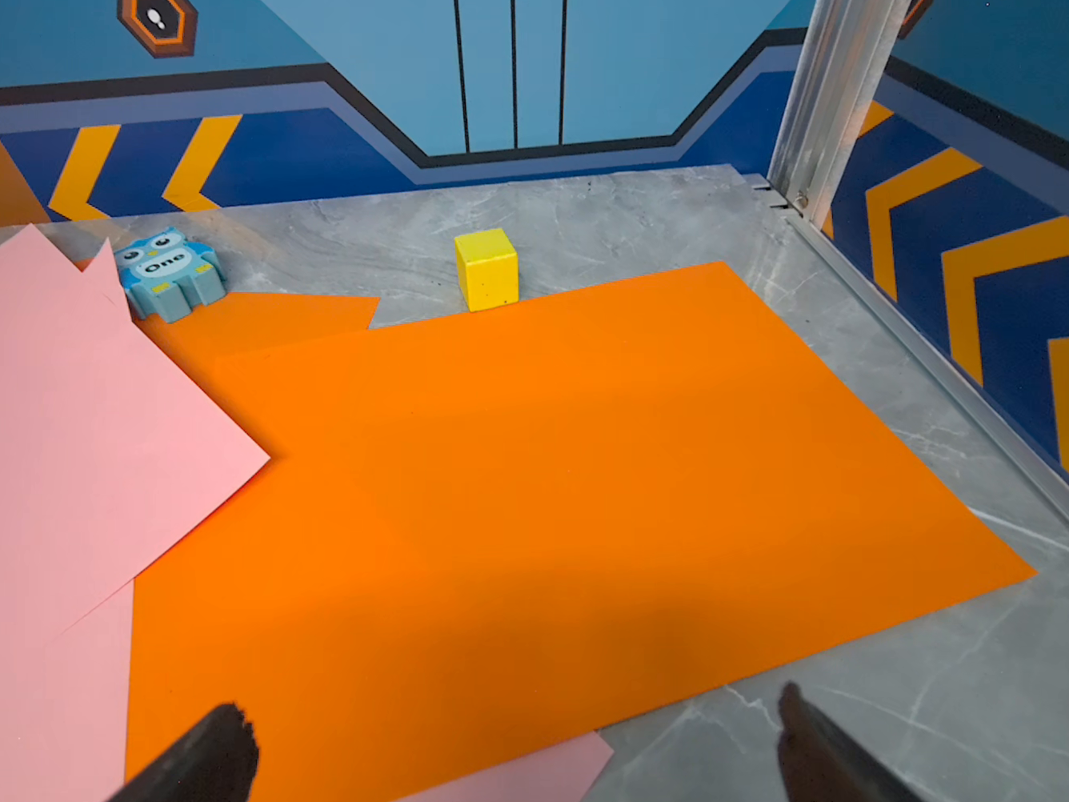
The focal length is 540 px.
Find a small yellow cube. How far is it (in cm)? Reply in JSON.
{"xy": [486, 266], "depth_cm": 29.6}
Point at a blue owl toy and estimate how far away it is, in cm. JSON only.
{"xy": [168, 272], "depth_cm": 31.5}
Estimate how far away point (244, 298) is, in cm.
32.9
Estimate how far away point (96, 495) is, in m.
0.23
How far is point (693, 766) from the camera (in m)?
0.16
